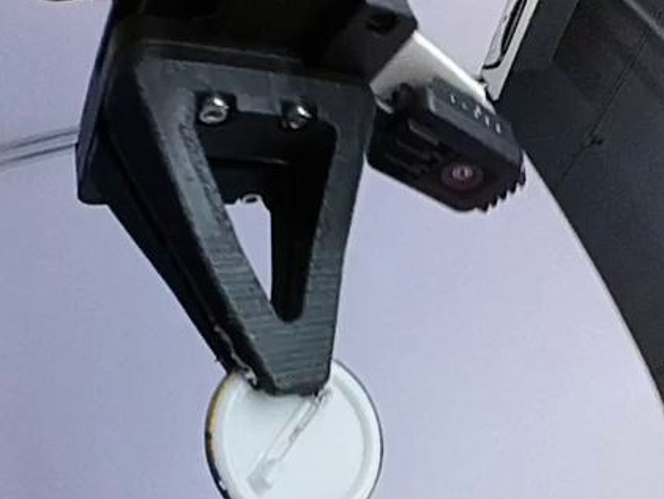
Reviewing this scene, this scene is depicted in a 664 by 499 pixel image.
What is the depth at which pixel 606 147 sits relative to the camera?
8.183ft

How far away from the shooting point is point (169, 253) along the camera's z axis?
11.6cm

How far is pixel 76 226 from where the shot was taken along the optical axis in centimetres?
70.5

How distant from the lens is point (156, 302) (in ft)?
2.161

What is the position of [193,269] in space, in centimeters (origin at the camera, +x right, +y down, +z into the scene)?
(-2.9, 0.4, 10.8)

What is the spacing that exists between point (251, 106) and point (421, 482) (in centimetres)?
56.5

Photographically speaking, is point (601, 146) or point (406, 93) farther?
point (601, 146)

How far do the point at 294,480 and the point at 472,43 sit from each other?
92.4cm

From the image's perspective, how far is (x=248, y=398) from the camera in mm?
107

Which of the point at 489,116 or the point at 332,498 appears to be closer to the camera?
the point at 332,498

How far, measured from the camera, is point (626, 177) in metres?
2.411

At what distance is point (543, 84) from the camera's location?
2.813m

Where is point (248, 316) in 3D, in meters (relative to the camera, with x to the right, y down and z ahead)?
(-0.017, 0.013, 0.107)

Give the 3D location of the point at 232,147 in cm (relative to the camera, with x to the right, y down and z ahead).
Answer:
(-2.3, -2.4, 12.4)

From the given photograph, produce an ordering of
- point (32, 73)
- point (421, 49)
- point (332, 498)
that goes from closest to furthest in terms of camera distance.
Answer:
1. point (332, 498)
2. point (421, 49)
3. point (32, 73)

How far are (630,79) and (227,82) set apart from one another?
2.718m

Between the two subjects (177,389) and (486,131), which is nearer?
(486,131)

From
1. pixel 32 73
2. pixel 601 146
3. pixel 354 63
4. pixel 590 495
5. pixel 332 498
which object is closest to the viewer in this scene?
pixel 332 498

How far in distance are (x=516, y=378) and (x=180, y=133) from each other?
2.145ft

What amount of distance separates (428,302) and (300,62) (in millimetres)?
612

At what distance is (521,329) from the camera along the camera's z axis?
0.708 metres

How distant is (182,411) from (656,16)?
2.534 meters

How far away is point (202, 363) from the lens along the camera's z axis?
624 millimetres
